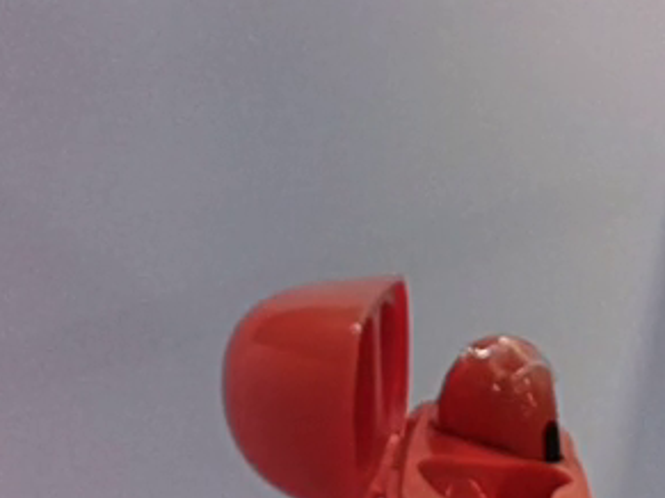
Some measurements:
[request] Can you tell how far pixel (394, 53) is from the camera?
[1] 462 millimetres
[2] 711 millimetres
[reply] 2
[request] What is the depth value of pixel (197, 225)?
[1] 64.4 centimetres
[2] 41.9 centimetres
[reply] 1
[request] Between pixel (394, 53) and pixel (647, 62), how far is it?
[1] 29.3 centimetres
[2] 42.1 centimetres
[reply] 1
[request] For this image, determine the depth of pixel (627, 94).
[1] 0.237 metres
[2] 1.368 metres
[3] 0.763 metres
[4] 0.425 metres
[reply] 3
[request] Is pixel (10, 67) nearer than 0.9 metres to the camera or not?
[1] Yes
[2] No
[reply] 1
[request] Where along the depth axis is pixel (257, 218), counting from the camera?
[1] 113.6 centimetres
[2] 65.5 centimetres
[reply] 2
